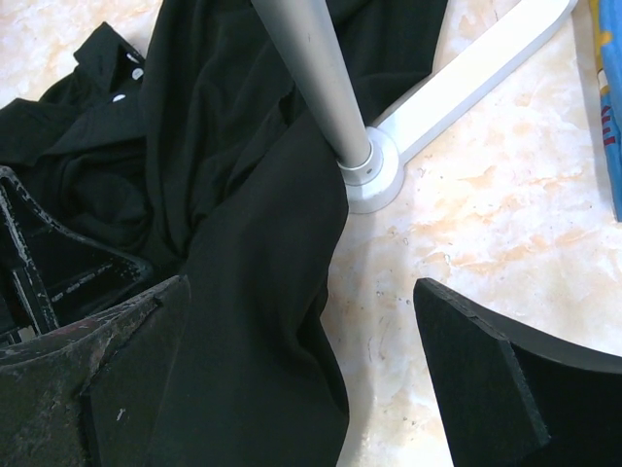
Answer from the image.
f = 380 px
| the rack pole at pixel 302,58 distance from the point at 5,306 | 20.1 cm |
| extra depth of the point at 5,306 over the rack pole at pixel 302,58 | 5.6 cm |
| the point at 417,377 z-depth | 24.4 cm |
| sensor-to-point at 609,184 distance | 23.9 cm |
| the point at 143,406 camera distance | 11.2 cm |
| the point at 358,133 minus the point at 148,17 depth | -19.5 cm |
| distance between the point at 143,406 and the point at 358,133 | 16.6 cm |
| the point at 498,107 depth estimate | 27.2 cm |
